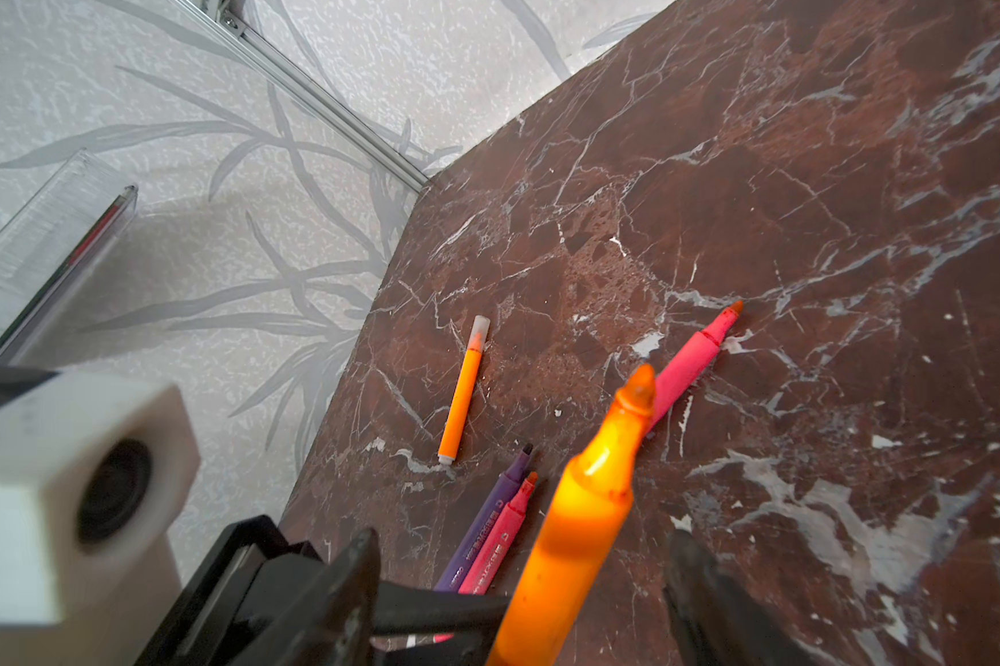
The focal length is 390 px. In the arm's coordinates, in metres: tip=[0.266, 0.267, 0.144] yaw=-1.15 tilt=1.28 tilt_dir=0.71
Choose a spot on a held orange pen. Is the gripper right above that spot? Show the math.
Held orange pen: pixel (576, 513)
Going straight down, the gripper lands at: (522, 549)
Gap right in the picture ~ 0.024 m
Gap up in the picture ~ 0.001 m
Picture right, in the arm's axes = (cos(yaw), sin(yaw)) = (cos(-1.15), sin(-1.15)) = (0.408, -0.913)
Picture up, in the arm's axes = (-sin(yaw), cos(yaw)) = (0.913, 0.408)
Move = gap right * picture right + gap up * picture up = 0.024 * (0.408, -0.913) + 0.001 * (0.913, 0.408) = (0.011, -0.022) m
Goal = tip + move = (0.266, 0.267) + (0.011, -0.022) = (0.277, 0.245) m
Distance to move = sqrt(0.011**2 + (-0.022)**2) = 0.025 m
Lined up (within 0.02 m)? 0.025 >= 0.02, so no
